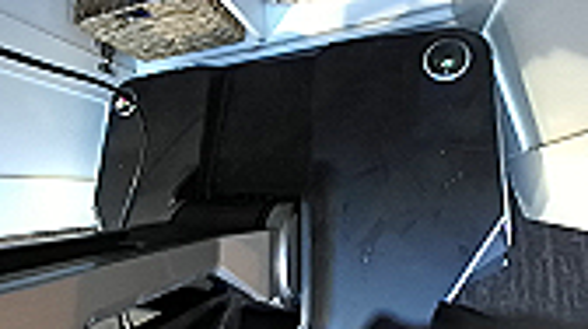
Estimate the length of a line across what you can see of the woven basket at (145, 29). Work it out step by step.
Actual size ≈ 32.6 cm
Endpoints: (85, 29), (243, 29)
Apparent size = 243 − 85 = 158 px
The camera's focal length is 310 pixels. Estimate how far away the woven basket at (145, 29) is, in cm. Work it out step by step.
Distance from the camera = focal length × actual size ÷ apparent size = 310 × 32.6 ÷ 158 = 64.0 cm
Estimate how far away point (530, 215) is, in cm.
48.6
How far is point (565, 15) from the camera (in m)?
0.29
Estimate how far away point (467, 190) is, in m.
0.36
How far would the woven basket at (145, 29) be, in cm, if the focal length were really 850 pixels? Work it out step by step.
Distance from the camera = focal length × actual size ÷ apparent size = 850 × 32.6 ÷ 158 = 175.4 cm
